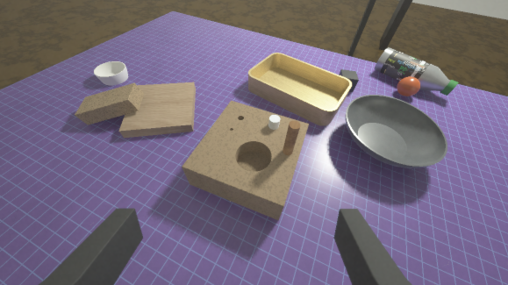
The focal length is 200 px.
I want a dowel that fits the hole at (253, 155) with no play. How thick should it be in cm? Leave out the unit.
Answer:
4.6
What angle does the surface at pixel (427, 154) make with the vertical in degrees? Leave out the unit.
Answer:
41
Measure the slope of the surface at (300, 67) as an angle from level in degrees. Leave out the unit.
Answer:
90
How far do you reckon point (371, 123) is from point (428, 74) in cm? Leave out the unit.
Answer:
18.2
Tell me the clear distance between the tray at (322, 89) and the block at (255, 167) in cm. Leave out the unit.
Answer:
5.3
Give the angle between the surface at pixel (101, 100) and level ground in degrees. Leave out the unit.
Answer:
15
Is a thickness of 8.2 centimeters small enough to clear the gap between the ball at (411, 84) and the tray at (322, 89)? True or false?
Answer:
True
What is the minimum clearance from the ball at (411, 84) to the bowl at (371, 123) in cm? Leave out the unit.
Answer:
8.0
